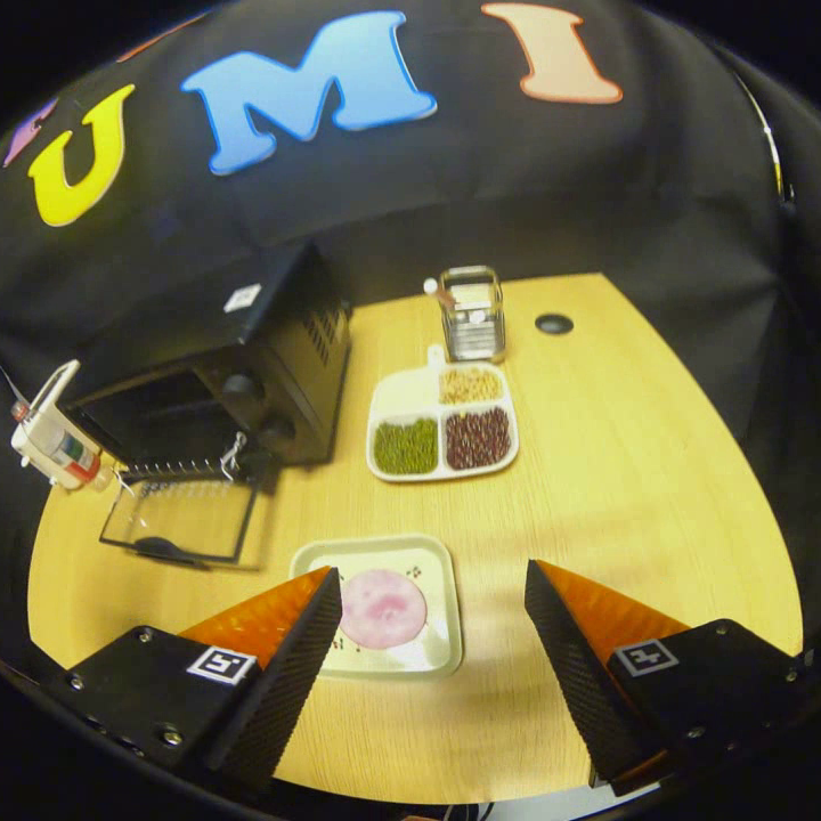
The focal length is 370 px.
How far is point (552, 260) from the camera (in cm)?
52.5
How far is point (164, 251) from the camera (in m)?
0.448
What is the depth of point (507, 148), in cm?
37.9
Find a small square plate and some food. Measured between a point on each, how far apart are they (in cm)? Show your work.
Small square plate: pixel (409, 554), depth ≈ 31.1 cm
Food: pixel (405, 442), depth ≈ 38.5 cm
Difference across the image ≈ 11.1 cm
Depth difference = 38.5 - 31.1 = 7.4 cm
Distance = √(difference across the image² + depth difference²) = √(11.1² + 7.4²) = 13.3 cm
